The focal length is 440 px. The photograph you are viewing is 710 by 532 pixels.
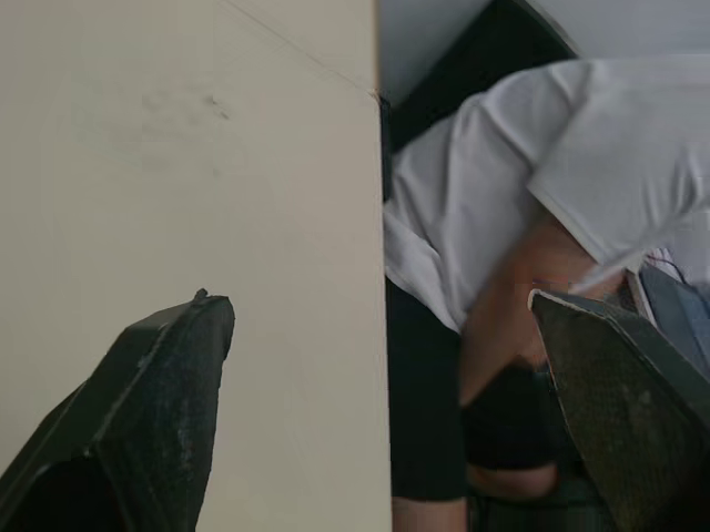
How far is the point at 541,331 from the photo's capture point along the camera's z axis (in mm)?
102

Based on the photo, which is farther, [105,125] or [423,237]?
[423,237]

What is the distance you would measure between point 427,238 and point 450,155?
0.369 ft

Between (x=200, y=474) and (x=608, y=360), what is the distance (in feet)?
0.243

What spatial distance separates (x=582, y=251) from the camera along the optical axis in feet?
1.549

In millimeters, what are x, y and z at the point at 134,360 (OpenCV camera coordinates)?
(-33, 14, 65)

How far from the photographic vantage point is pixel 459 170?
0.557 meters

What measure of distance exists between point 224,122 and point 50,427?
240 millimetres

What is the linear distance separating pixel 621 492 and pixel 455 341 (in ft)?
1.586

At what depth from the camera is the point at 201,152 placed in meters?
0.246

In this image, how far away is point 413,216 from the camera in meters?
0.572

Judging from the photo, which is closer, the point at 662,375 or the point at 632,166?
the point at 662,375

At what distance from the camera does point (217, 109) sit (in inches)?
10.60

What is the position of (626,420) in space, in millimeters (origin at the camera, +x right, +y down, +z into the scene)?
(44, 24, 69)

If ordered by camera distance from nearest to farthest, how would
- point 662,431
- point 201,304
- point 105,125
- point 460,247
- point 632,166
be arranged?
point 662,431
point 201,304
point 105,125
point 632,166
point 460,247

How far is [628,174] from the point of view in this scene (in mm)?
448

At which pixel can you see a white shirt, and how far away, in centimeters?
(521, 188), 52.8 centimeters

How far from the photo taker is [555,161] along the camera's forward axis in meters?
0.488
